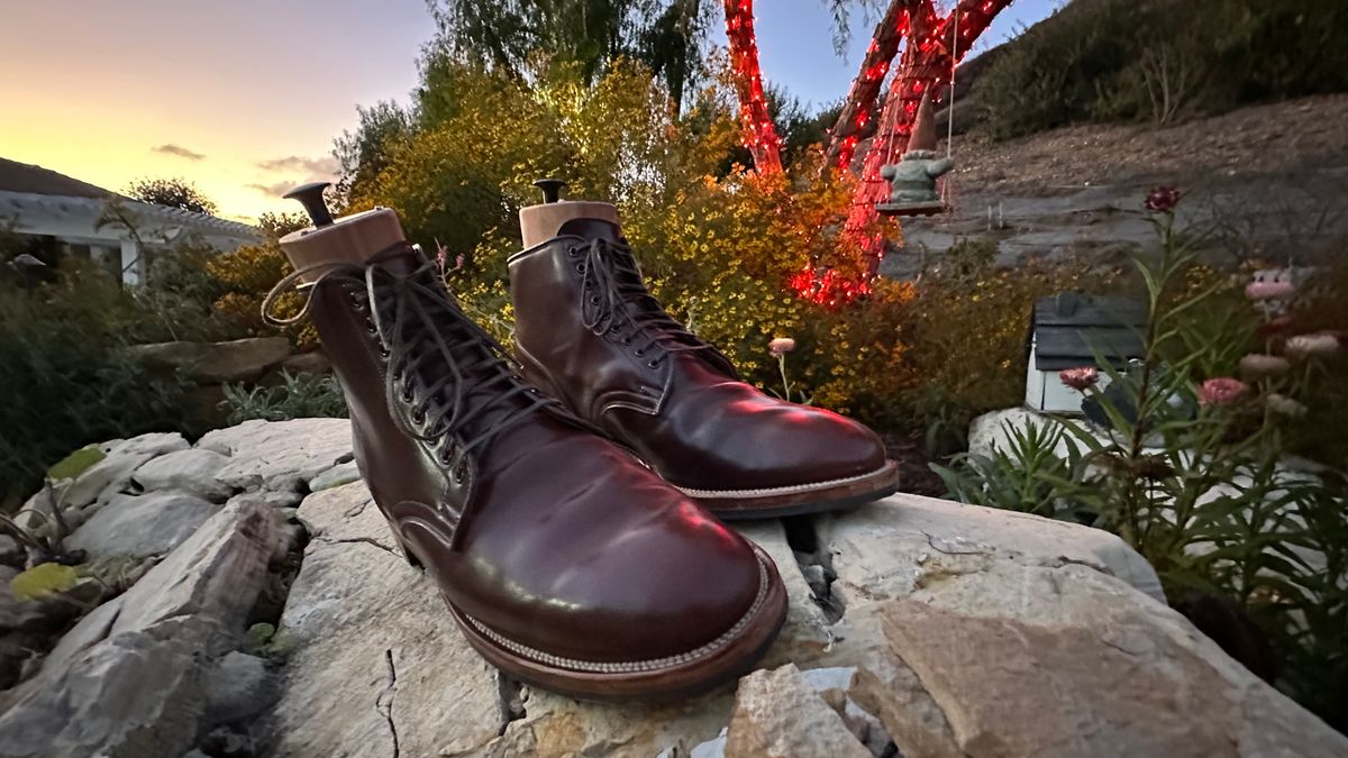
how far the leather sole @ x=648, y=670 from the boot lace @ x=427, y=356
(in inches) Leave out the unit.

7.1

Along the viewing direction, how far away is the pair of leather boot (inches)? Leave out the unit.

14.4

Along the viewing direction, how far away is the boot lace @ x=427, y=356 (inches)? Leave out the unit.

15.2

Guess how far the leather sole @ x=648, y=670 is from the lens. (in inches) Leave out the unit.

11.8

